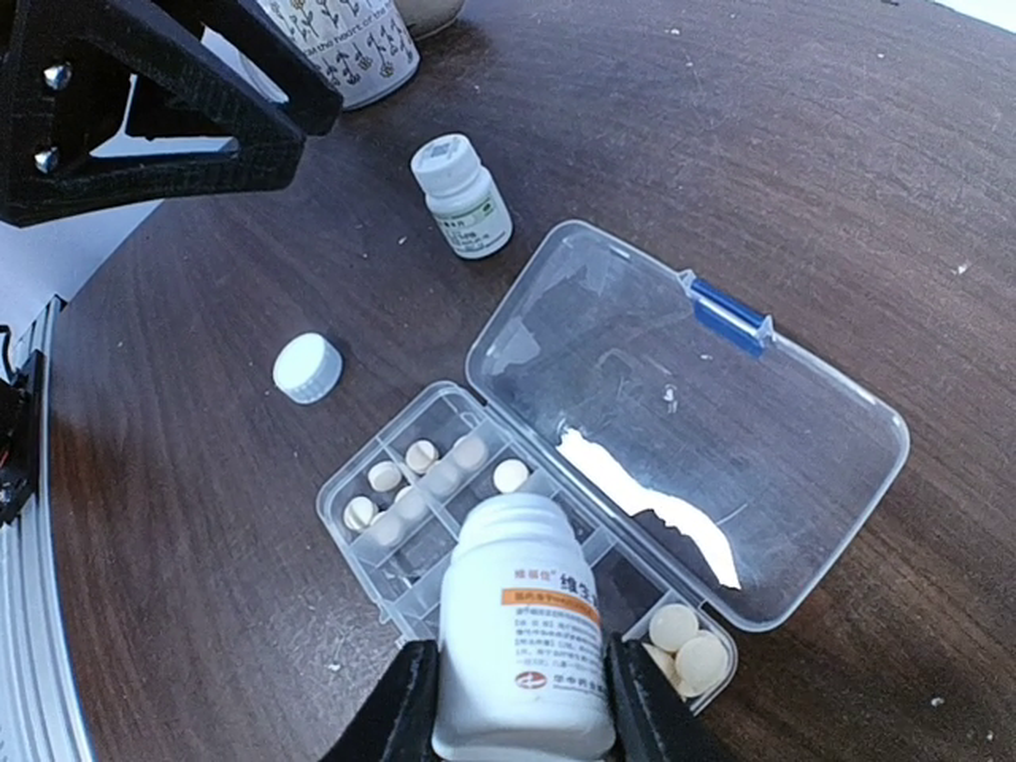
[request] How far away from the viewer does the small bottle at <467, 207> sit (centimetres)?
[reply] Approx. 20.9 cm
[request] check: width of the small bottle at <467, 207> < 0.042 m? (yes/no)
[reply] Yes
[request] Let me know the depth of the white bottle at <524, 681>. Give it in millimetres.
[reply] Approx. 76 mm
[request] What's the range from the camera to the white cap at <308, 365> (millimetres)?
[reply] Approx. 215 mm
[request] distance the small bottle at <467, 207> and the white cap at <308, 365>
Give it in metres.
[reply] Approx. 0.093 m
